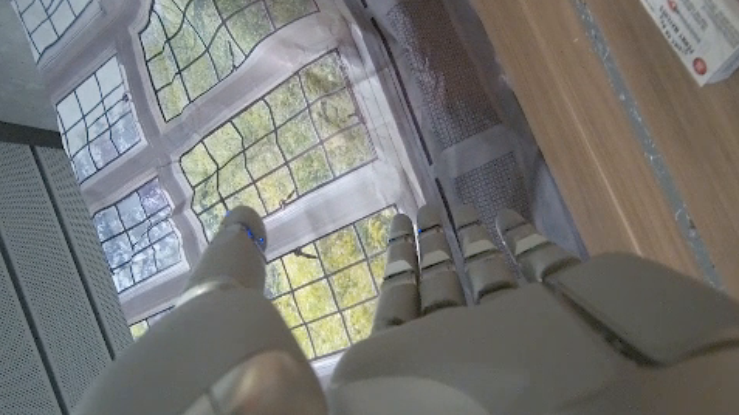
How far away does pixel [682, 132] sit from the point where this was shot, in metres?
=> About 0.196 metres from the camera.
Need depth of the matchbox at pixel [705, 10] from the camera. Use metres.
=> 0.139 metres, roughly.
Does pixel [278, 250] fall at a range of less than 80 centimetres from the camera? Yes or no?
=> Yes
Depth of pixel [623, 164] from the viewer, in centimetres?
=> The camera is 27.8 centimetres from pixel [623, 164].
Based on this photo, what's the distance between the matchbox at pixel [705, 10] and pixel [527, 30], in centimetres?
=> 24.5 centimetres
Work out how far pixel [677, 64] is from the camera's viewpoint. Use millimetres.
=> It's about 180 millimetres away.
